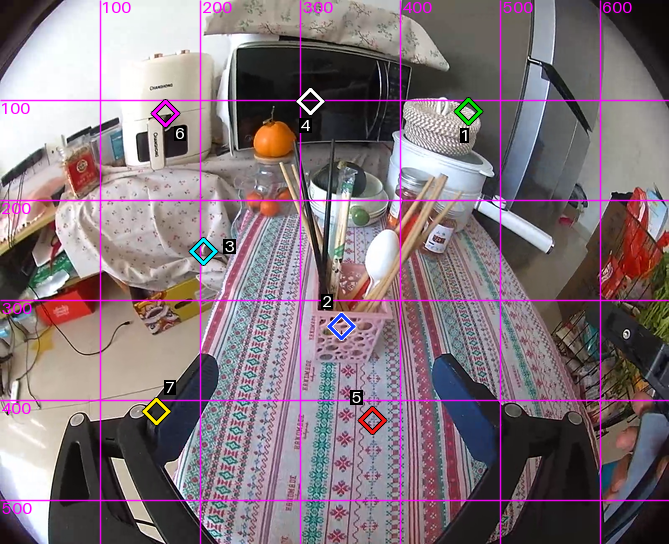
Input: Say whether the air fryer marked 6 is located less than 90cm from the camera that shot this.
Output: Yep
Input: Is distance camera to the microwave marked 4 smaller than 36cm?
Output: Nope
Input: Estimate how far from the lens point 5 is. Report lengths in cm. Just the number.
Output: 25.4
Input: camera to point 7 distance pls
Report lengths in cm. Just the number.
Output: 6.2
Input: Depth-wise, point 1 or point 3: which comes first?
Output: point 1
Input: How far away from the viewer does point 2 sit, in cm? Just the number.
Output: 25.4
